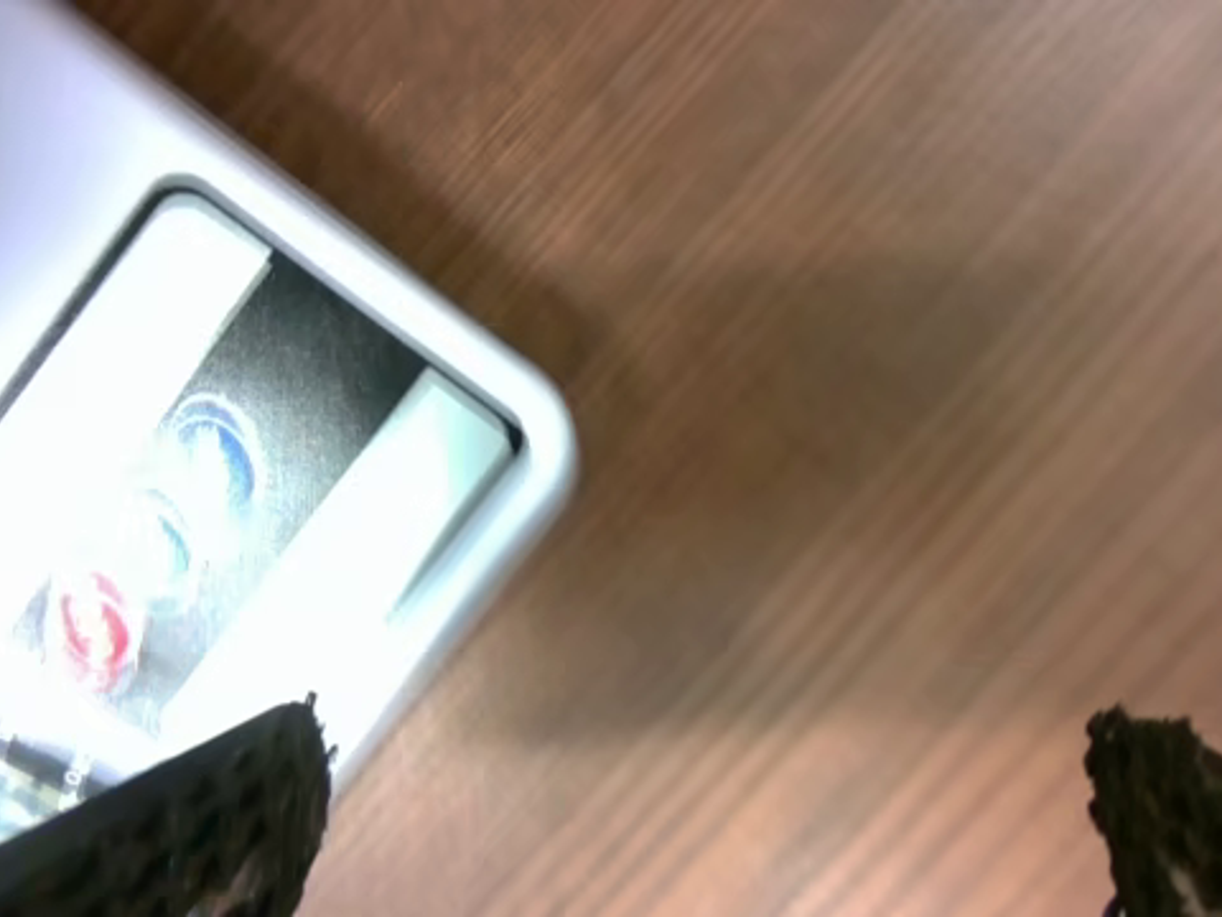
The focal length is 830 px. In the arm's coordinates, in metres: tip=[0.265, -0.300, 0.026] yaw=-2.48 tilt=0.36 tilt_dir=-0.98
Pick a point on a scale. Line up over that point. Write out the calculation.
Scale: at (245, 457)
Spot straight below the gripper: (718, 642)
Gap right in the picture ≈ -0.064 m
Gap up in the picture ≈ 0.032 m
Picture right, in the arm's axes = (cos(yaw), sin(yaw)) = (cos(-2.48), sin(-2.48)) = (-0.789, -0.614)
Picture up, in the arm's axes = (-sin(yaw), cos(yaw)) = (0.614, -0.789)
Move = gap right × picture right + gap up × picture up = -0.064 × (-0.789, -0.614) + 0.032 × (0.614, -0.789) = (0.070, 0.014) m
Goal = tip + move = (0.265, -0.300) + (0.070, 0.014) = (0.335, -0.286) m
Distance to move = √(0.070² + 0.014²) = 0.071 m
Lined up to begin with (within 0.02 m)? 0.071 ≥ 0.02, so no
